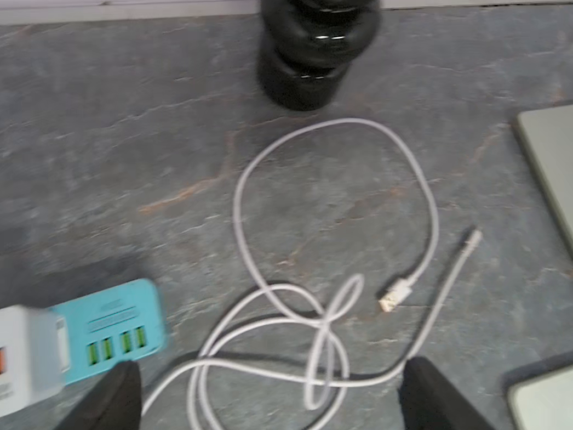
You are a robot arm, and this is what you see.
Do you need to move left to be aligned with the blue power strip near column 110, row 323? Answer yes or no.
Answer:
Yes
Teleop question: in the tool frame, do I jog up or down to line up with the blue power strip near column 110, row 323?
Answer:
down
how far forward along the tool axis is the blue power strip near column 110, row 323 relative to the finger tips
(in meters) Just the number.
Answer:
0.12
